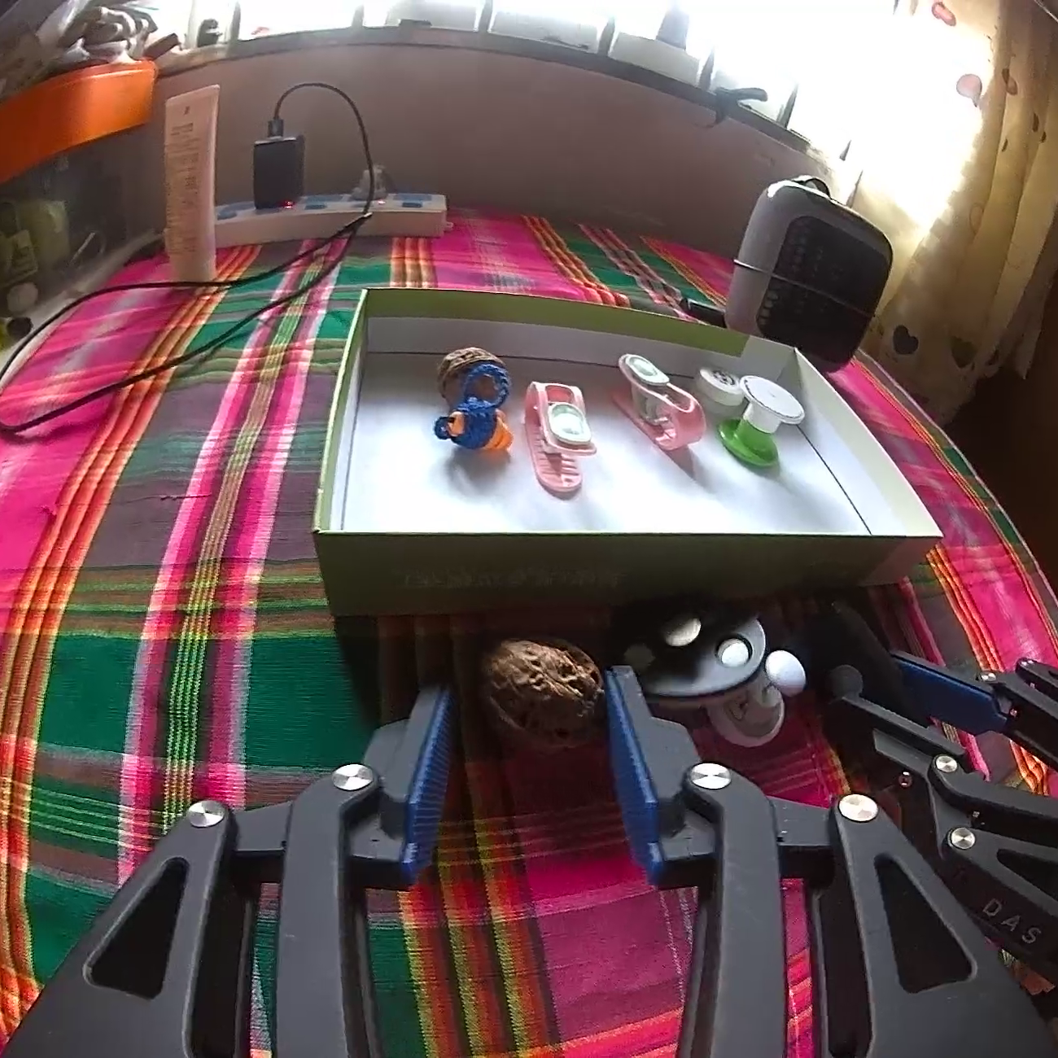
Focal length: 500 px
(1) How far does the power strip at x=318, y=215 lie from the point of view of this shot, in metres? Use a full sentence.
Solution: The distance from the camera to the power strip at x=318, y=215 is 0.315 m.
(2) What depth does the camera see the walnut at x=539, y=692 at, in metres? Use a full sentence.
Solution: Seen from the camera, the walnut at x=539, y=692 lies at a depth of 0.104 m.
(3) Determine the physical width of the walnut at x=539, y=692. I need it in metres. Use a full sentence.
Solution: A gripper closing on the walnut at x=539, y=692 needs an opening of about 0.028 m.
